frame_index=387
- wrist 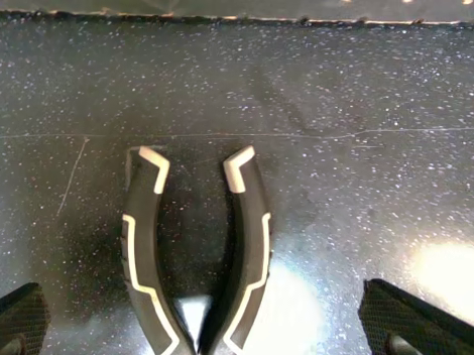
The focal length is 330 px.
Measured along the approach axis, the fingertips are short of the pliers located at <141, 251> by 2 centimetres.
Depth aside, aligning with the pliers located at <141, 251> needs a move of 2 centimetres left and 0 centimetres up.
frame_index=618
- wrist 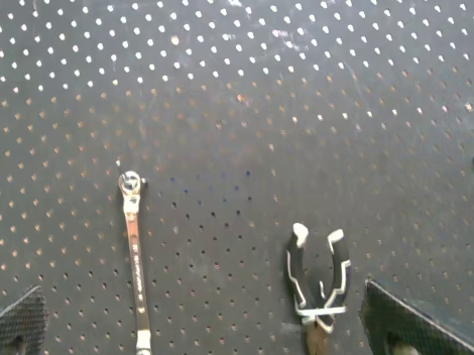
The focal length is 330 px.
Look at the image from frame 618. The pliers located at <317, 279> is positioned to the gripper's right.
